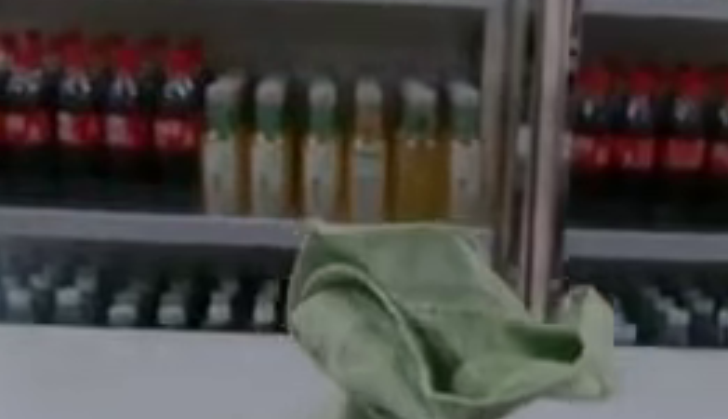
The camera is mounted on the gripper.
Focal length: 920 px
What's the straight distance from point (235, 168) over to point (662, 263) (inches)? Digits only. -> 30.7
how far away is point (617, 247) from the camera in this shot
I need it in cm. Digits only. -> 135.9
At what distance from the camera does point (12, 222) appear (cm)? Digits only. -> 132.8
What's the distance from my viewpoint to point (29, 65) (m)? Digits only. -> 1.359
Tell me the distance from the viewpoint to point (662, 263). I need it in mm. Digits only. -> 1615
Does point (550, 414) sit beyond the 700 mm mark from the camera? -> No
